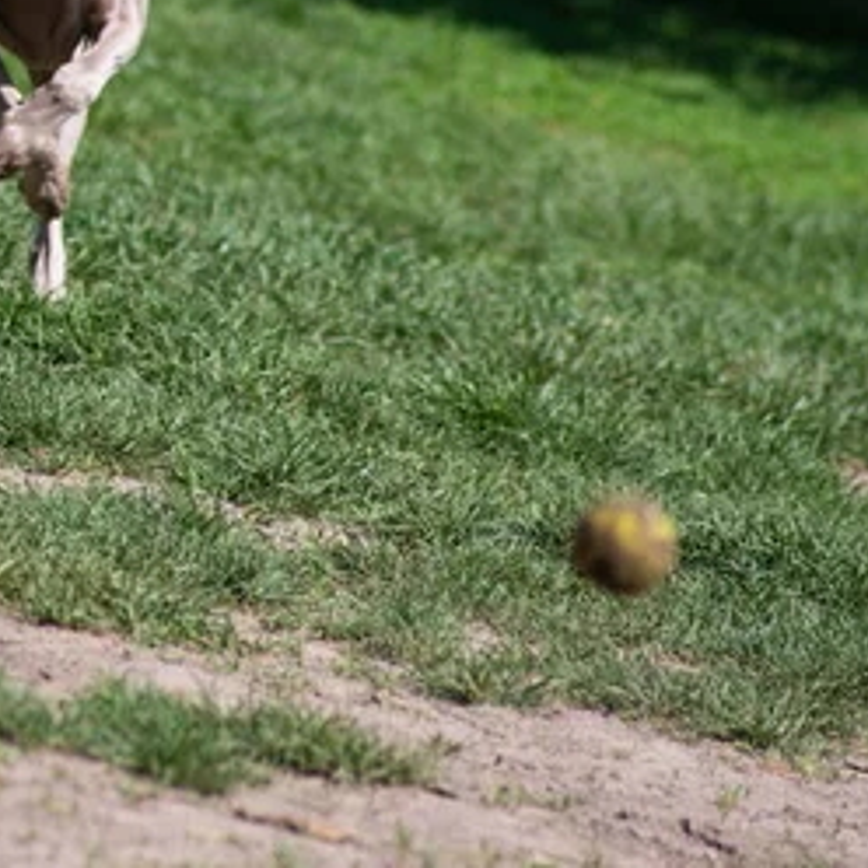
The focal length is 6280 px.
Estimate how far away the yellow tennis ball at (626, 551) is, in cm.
1370.3
